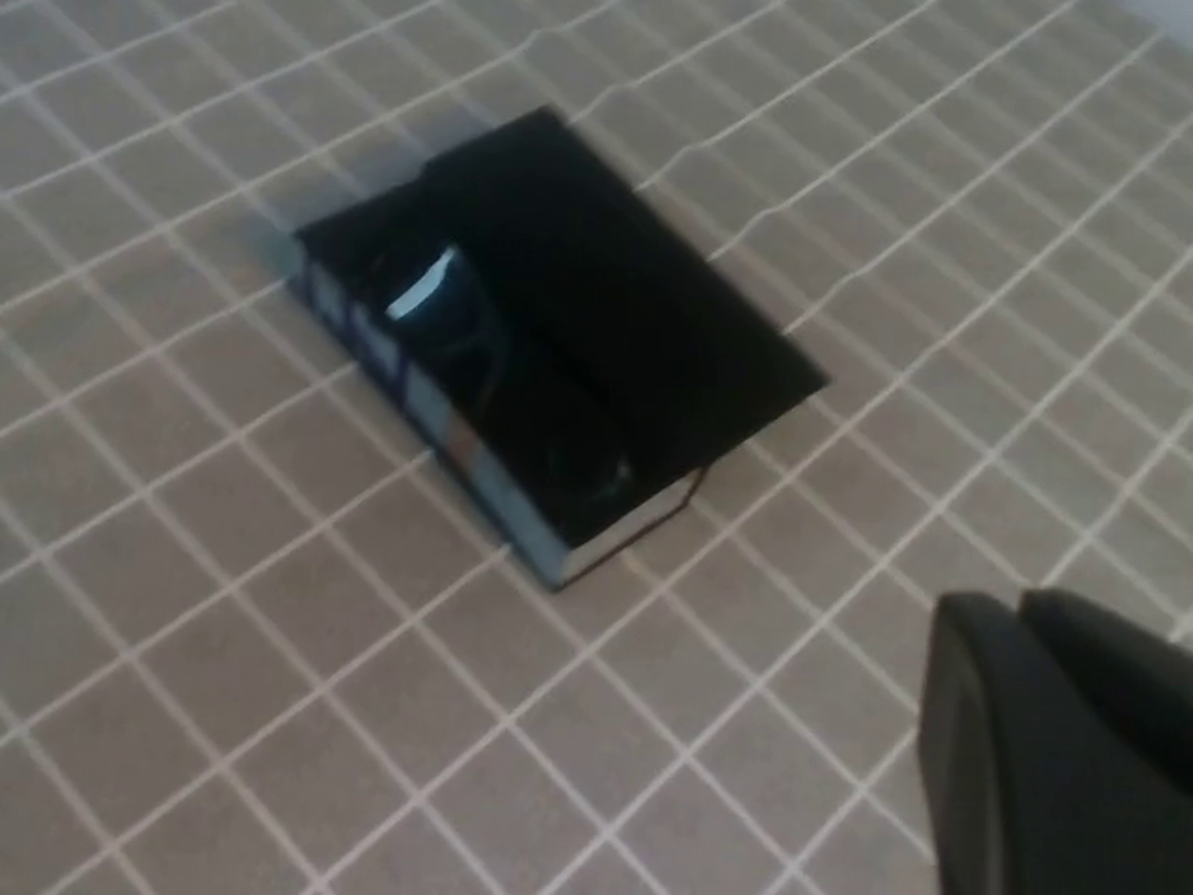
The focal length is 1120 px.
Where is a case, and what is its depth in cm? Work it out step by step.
Position in the image: (636, 345)
Opposite edges: (418, 170), (695, 491)
Size in the image = sqrt((695 - 418)**2 + (491 - 170)**2) = 424 px
True size ~ 16.5 cm
Distance from the camera = focal length * true size / size in the image = 1120 * 16.5 / 424 = 43.6 cm
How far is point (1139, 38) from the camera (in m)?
0.638
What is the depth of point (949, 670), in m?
0.110
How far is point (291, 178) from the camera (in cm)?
47.0
